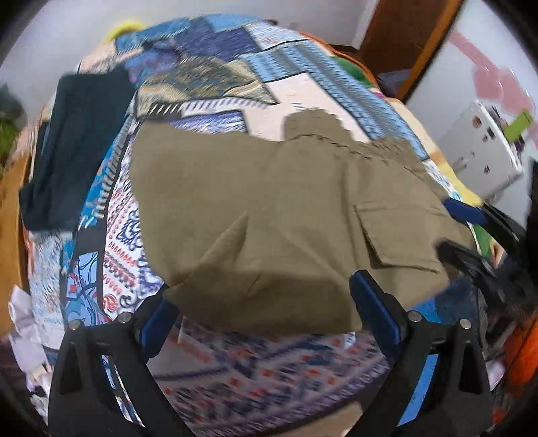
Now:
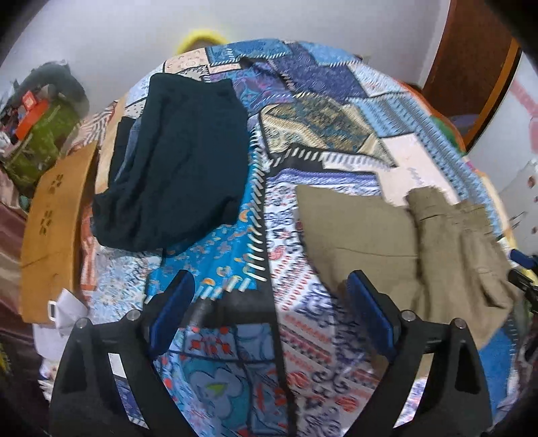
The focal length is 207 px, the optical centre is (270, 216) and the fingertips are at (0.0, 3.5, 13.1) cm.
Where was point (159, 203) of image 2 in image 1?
[62, 184]
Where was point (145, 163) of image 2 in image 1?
[51, 154]
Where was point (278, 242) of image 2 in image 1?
[120, 184]
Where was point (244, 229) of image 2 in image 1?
[98, 180]
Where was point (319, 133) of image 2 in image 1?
[183, 87]
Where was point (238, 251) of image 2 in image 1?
[90, 197]
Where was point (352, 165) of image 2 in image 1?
[214, 108]
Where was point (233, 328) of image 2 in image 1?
[77, 260]
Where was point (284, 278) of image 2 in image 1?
[114, 212]
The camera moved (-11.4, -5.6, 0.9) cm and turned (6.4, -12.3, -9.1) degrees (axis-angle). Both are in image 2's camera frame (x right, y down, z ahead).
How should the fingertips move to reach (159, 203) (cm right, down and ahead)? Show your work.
Match in image 1: (62, 184)
Lens distortion: too large to triangulate
Depth ≈ 25.6 cm
Right of the camera ≈ -15.2 cm
Down from the camera ≈ -1.7 cm
From the fingertips = (right, down, depth) - fingertips = (-15.2, -1.7, 25.6) - (0.0, 3.5, 13.1) = (-15.2, -5.2, 12.5) cm
If I closed now, would that point be between the fingertips? no
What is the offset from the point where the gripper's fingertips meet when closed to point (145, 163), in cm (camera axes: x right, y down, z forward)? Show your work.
Match in image 1: (51, 154)
Lens distortion: too large to triangulate
Depth ≈ 25.5 cm
Right of the camera ≈ -18.2 cm
Down from the camera ≈ -7.7 cm
From the fingertips = (right, down, depth) - fingertips = (-18.2, -7.7, 25.5) - (0.0, 3.5, 13.1) = (-18.2, -11.2, 12.4) cm
If I closed now, would that point be between the fingertips? no
